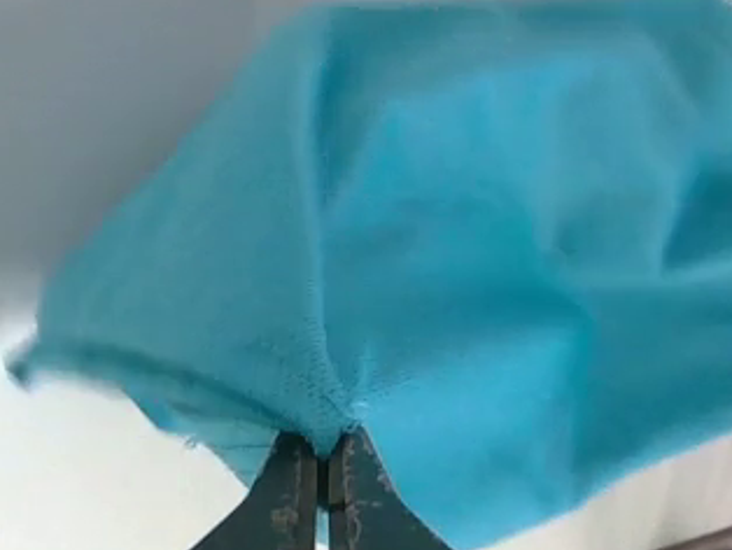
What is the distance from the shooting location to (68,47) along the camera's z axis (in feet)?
1.041

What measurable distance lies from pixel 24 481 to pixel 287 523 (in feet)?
0.932

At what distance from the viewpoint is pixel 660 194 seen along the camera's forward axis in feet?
1.130

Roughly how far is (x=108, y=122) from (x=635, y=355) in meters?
0.207

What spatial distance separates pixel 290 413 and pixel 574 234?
0.208 meters

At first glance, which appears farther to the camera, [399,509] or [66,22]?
[66,22]

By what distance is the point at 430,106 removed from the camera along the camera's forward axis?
0.286m

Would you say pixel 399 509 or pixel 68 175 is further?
pixel 68 175

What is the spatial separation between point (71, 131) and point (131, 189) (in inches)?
1.27

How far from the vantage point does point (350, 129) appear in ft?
0.896

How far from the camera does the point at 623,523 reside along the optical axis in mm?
648

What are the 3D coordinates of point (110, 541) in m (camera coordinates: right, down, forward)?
(-0.109, 0.114, 0.379)

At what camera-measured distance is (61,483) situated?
0.357 meters

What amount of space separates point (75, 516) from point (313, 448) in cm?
27.3

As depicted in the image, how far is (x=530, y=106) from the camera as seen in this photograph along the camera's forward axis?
1.031ft

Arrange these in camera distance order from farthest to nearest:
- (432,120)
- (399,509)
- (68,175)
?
(68,175) → (432,120) → (399,509)

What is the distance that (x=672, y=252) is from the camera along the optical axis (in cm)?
34.2

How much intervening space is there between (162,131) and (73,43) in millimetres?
46

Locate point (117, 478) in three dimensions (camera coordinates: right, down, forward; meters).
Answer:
(-0.104, 0.085, 0.373)

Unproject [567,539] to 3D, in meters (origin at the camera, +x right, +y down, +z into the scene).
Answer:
(0.136, 0.178, 0.608)

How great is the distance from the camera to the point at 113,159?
0.337m

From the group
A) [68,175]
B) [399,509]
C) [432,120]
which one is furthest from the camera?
[68,175]
